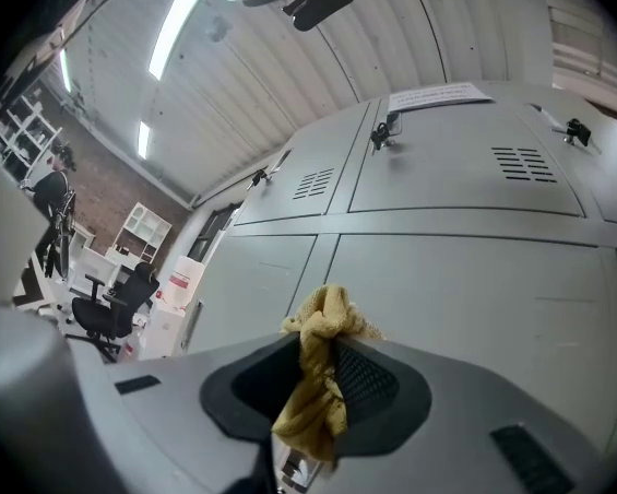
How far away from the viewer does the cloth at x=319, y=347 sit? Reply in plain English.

Close to 10.0 cm.

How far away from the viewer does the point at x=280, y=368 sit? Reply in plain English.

Close to 8.1 cm.

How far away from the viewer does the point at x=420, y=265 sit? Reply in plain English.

Close to 11.5 cm.

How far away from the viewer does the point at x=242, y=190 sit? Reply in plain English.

Close to 251.9 cm.

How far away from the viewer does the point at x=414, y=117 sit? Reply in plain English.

Close to 22.1 cm.

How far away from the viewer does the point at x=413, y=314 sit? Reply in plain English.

Close to 10.1 cm.

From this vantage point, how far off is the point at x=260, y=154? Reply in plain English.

206.1 cm, roughly.

